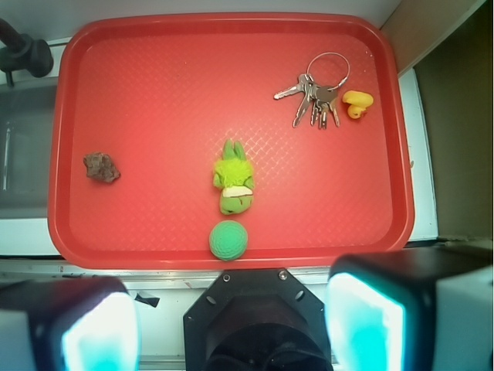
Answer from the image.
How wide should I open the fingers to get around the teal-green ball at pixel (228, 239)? ~3.8 centimetres.
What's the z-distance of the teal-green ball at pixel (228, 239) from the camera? ~25.5 centimetres.
